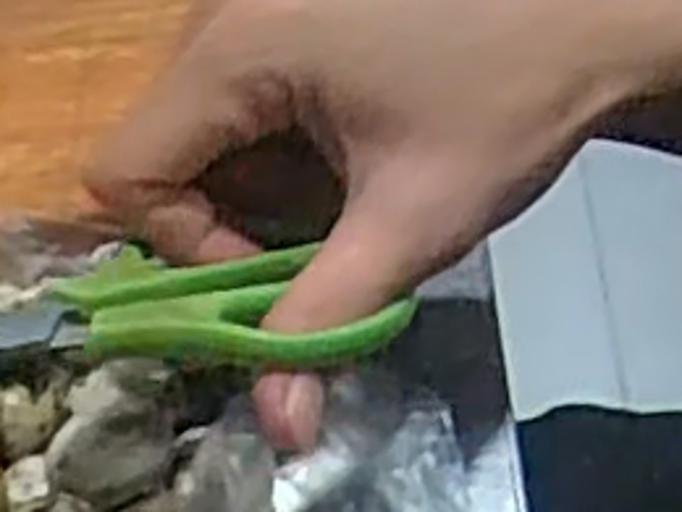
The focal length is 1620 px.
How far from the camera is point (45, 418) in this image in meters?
0.398

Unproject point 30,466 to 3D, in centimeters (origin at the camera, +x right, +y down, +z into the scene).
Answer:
(-7.4, 5.0, 39.0)

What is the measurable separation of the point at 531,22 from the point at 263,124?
7.0 cm

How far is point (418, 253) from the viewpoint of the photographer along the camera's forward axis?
1.171 ft

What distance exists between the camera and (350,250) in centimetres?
35.1

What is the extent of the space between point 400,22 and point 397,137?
0.026 meters

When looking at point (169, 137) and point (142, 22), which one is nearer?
point (169, 137)

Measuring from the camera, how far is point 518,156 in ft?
1.208

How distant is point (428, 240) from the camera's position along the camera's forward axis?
358 millimetres

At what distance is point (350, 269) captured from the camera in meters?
0.351

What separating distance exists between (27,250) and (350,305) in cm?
9.6

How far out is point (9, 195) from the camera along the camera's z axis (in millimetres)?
422

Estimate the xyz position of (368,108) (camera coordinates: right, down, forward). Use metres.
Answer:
(0.006, -0.032, 0.356)

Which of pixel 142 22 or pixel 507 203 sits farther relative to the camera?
pixel 142 22

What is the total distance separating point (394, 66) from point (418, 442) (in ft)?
0.279

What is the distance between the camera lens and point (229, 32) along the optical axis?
0.360 metres

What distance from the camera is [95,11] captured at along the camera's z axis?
1.512 ft

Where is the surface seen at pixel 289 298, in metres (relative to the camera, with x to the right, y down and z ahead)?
(-0.011, 0.009, 0.349)

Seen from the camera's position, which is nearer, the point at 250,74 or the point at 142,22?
the point at 250,74

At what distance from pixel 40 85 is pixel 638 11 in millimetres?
163

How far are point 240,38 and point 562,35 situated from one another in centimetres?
7.8
